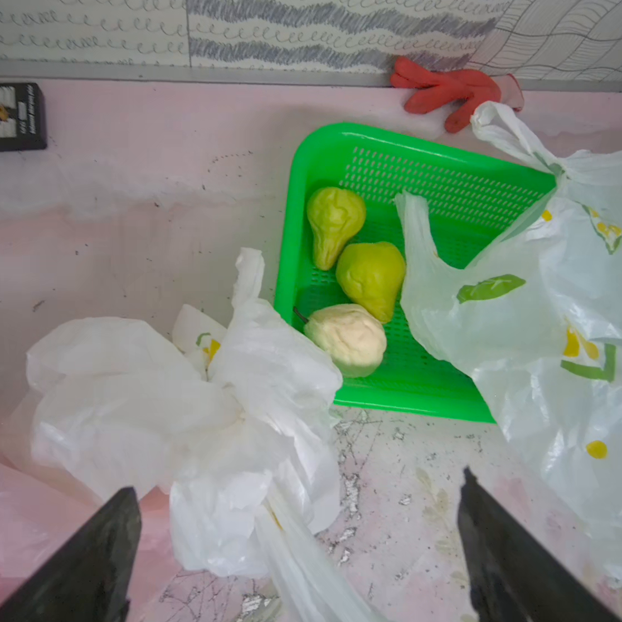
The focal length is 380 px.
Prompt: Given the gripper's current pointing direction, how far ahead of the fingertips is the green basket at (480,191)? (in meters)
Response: 0.383 metres

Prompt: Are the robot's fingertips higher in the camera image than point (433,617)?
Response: yes

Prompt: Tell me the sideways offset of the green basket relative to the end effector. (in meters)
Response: right: 0.213 metres

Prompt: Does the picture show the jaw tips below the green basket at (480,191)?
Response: yes

